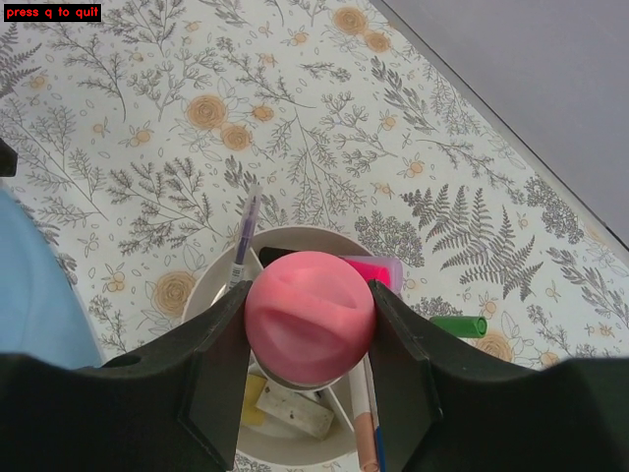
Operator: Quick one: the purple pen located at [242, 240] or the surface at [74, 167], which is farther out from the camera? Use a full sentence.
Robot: Between the surface at [74, 167] and the purple pen located at [242, 240], the object deeper in the scene is the surface at [74, 167].
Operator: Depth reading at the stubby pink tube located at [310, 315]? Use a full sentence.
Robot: From the look of it, the stubby pink tube located at [310, 315] is 12.0 centimetres from the camera.
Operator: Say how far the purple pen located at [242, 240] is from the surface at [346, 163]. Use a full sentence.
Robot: The actual distance between the purple pen located at [242, 240] and the surface at [346, 163] is close to 17.9 centimetres.
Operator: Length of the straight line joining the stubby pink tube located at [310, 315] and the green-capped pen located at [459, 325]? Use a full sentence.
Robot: Taking depth into account, the stubby pink tube located at [310, 315] and the green-capped pen located at [459, 325] are 12.7 centimetres apart.
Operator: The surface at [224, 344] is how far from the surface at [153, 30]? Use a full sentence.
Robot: As the crow flies, the surface at [153, 30] to the surface at [224, 344] is 42.4 centimetres.
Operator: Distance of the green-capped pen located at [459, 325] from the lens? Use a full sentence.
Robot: The depth of the green-capped pen located at [459, 325] is 21.4 centimetres.
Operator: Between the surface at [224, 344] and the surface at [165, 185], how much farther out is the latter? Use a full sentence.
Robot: From the viewpoint, the surface at [165, 185] is farther than the surface at [224, 344] by approximately 26.4 centimetres.
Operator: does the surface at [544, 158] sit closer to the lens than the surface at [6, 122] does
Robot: no
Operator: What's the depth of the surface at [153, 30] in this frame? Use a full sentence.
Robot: From where the picture was taken, the surface at [153, 30] is about 40.5 centimetres away.
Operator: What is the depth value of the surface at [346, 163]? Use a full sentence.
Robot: Looking through the camera, the surface at [346, 163] is about 38.8 centimetres away.
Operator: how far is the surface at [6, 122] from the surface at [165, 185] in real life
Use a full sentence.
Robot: The Euclidean distance from the surface at [165, 185] to the surface at [6, 122] measures 16.0 centimetres.
